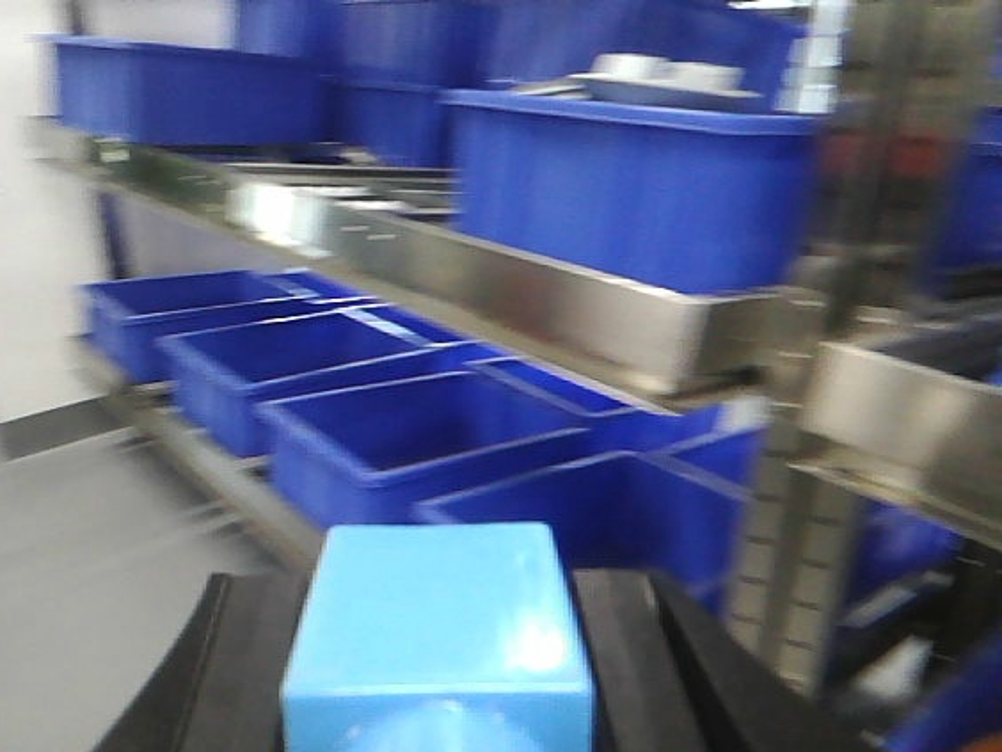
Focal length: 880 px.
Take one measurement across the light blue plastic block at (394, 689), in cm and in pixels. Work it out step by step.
Physical span ≈ 3.1 cm
Edges: (281, 691), (597, 687)
Span in the image = √((597 - 281)² + (691 - 687)²) = 316 px
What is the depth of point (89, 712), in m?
1.510
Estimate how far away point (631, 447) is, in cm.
152.4
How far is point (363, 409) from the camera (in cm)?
157.8
